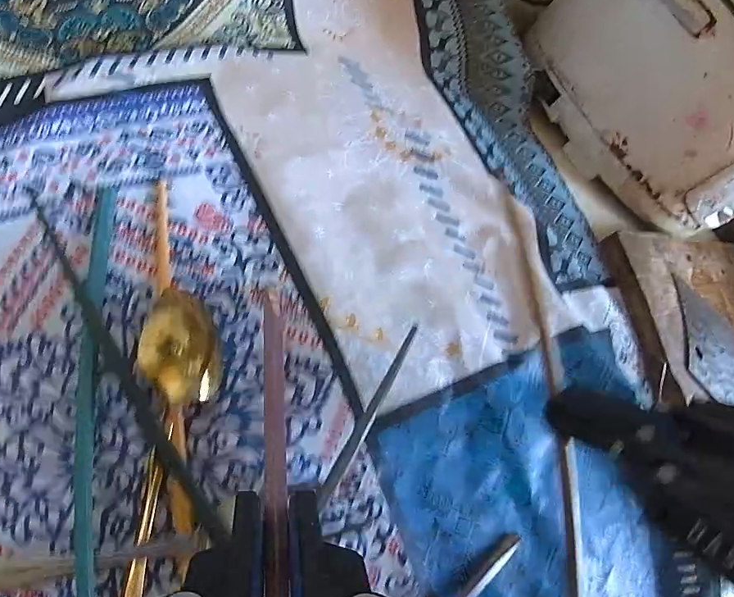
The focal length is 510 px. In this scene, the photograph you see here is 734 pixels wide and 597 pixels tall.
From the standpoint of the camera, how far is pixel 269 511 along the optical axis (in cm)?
10.6

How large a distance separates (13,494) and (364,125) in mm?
250

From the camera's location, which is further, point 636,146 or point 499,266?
point 636,146

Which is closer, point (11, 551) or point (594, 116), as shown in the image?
point (11, 551)

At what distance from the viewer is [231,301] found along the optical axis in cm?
19.9

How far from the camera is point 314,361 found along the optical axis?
0.202 meters

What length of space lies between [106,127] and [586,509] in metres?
0.318

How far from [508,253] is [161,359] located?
0.202 metres

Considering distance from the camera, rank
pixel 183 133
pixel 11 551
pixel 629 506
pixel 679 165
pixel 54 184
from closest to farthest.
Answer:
pixel 11 551 → pixel 54 184 → pixel 183 133 → pixel 629 506 → pixel 679 165

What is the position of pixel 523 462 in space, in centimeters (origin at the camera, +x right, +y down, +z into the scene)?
(7.9, 7.7, 23.2)

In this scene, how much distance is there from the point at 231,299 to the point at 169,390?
48mm

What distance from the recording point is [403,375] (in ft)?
0.724

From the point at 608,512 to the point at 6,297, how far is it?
1.058ft

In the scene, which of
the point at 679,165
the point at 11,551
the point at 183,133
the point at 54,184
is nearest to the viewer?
the point at 11,551

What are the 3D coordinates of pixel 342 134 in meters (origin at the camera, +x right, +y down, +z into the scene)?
(-0.011, -0.091, 0.269)

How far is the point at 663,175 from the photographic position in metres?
0.335

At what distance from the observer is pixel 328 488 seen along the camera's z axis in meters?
0.183

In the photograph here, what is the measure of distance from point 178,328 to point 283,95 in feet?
0.498

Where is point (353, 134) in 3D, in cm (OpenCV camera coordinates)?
(-0.5, -9.2, 27.3)

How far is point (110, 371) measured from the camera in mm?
165

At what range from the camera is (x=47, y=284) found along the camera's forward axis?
0.548 feet

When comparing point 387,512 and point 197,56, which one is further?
point 197,56

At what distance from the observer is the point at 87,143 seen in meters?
0.201
